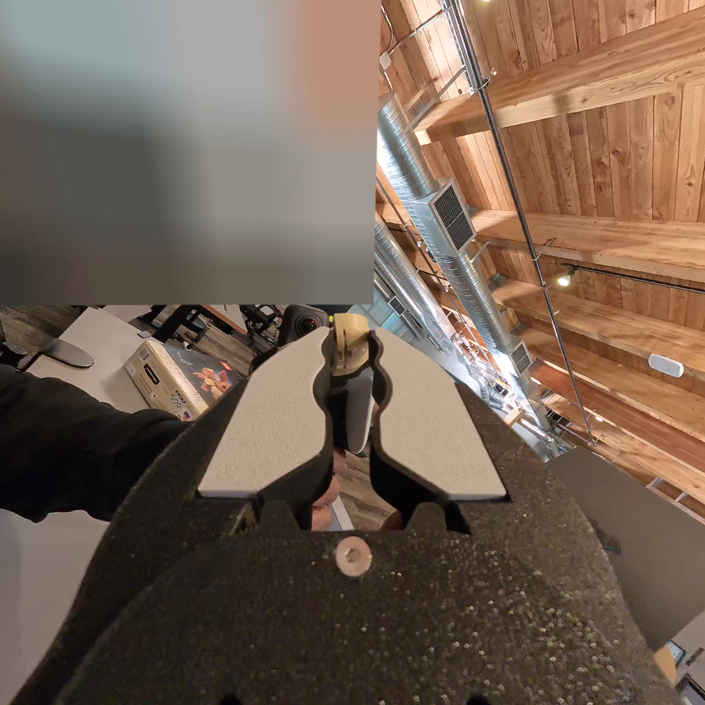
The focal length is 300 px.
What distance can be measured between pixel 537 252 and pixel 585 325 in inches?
48.20

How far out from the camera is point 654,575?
1.563 feet

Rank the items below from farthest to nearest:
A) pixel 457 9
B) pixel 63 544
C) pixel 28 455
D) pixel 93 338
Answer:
pixel 457 9
pixel 93 338
pixel 63 544
pixel 28 455

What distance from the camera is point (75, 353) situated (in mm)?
552

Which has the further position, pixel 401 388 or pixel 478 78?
pixel 478 78

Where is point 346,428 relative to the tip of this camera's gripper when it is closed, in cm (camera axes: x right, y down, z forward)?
(-0.4, 5.9, 4.9)

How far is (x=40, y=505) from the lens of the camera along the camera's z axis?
0.253 m

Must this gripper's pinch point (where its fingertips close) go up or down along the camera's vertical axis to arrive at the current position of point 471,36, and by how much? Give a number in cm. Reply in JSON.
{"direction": "up", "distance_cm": 234.4}

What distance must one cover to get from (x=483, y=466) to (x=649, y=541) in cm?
73.3

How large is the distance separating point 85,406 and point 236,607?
0.327m

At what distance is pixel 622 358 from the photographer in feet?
12.876

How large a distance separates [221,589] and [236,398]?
4.9 centimetres

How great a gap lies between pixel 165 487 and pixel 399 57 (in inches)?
152.92

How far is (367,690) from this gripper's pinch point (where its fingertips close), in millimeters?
119

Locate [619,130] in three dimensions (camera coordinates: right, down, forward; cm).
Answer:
(179.2, -149.2, 198.4)

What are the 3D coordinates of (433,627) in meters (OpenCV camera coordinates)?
(0.012, 0.039, 0.042)

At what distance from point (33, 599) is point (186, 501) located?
1.283 ft

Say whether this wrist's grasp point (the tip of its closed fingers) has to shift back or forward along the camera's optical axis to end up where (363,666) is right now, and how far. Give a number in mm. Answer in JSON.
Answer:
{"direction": "back", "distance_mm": 105}

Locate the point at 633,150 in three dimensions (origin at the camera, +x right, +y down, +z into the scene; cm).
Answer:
(192.0, -138.0, 202.3)

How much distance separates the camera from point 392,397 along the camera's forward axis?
8.9 cm

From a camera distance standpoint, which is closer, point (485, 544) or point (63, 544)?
point (485, 544)

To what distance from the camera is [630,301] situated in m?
3.084

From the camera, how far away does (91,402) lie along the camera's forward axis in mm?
286

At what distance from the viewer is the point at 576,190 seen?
8.344 feet

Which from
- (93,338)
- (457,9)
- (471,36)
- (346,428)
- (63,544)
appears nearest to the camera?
(346,428)

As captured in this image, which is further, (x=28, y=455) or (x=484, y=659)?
(x=28, y=455)

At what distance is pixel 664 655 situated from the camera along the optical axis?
1.341ft
